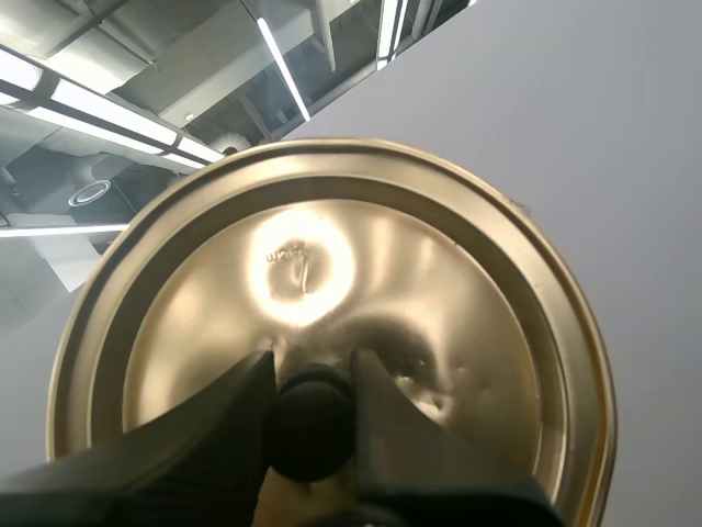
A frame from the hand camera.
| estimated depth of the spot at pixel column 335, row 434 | 114 mm |
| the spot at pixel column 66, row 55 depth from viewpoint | 1844 mm |
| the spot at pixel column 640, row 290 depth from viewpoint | 371 mm |
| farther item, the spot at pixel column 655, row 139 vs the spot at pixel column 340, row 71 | the spot at pixel column 340, row 71 |
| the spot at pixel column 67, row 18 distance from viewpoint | 1689 mm |
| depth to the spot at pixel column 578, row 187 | 370 mm |
